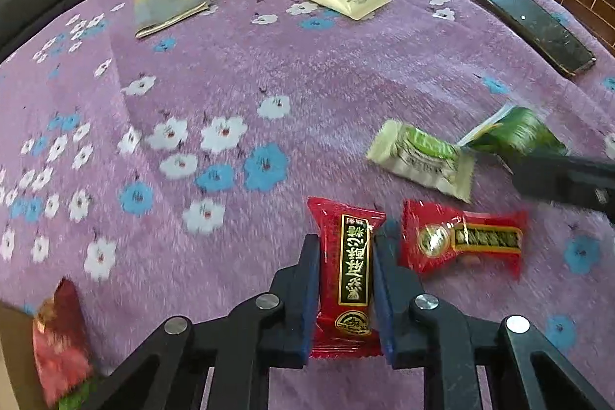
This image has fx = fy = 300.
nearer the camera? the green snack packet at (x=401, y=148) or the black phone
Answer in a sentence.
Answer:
Comparing the green snack packet at (x=401, y=148) and the black phone, the smaller distance from the camera belongs to the green snack packet.
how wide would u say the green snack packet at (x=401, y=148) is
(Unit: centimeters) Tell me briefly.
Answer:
The green snack packet at (x=401, y=148) is roughly 2.4 cm across.
